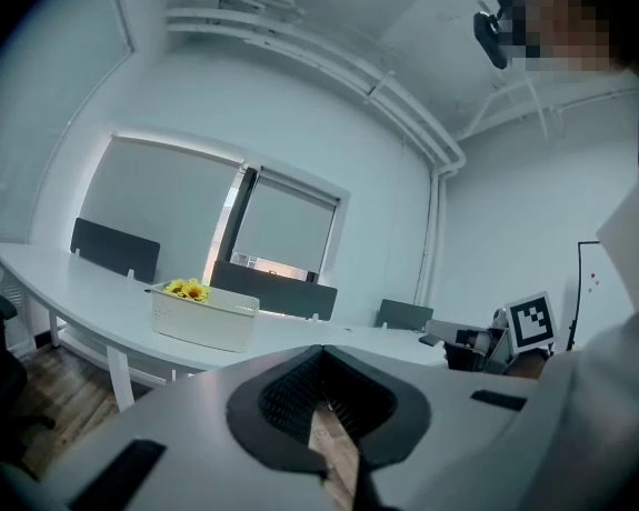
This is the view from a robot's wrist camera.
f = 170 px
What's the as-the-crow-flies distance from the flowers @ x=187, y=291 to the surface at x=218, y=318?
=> 148 millimeters
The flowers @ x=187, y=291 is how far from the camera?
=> 459 millimeters
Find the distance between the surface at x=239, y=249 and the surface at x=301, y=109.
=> 1257 millimeters
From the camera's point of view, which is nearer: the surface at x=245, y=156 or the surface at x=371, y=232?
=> The surface at x=245, y=156
